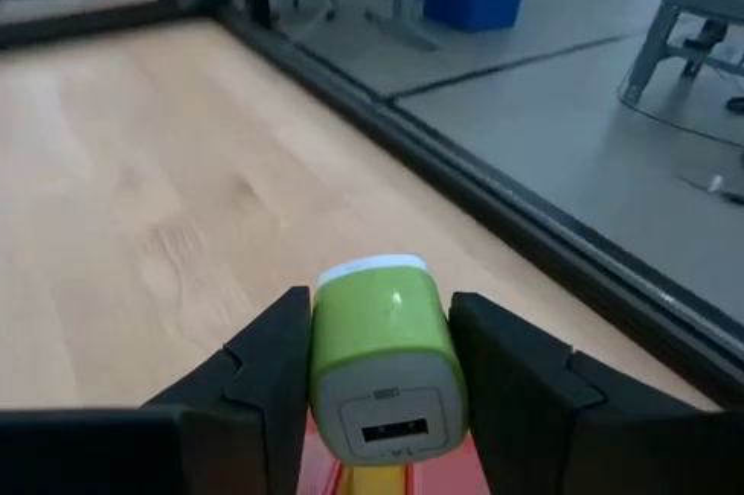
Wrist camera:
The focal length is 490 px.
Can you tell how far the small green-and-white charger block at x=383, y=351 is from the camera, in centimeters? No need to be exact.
approx. 8 centimeters
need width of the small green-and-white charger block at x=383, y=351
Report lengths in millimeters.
approx. 26 millimeters
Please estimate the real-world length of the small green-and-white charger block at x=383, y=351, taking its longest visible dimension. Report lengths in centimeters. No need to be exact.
approx. 4 centimeters
